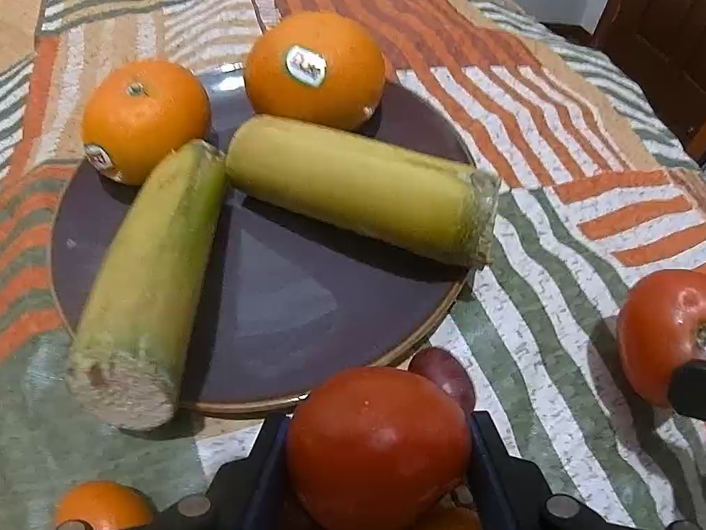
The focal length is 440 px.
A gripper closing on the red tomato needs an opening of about 45 mm.
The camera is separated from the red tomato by 92 mm.
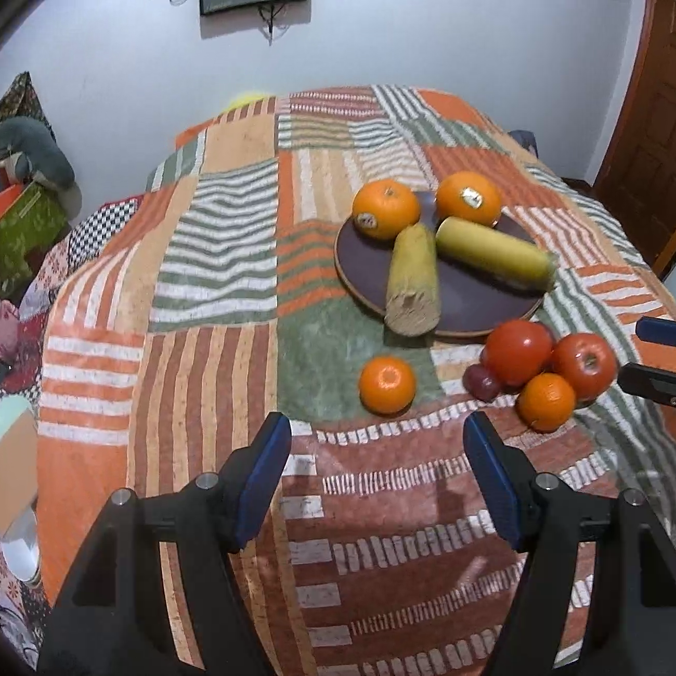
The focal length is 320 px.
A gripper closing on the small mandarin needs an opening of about 35 mm.
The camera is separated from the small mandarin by 184 mm.
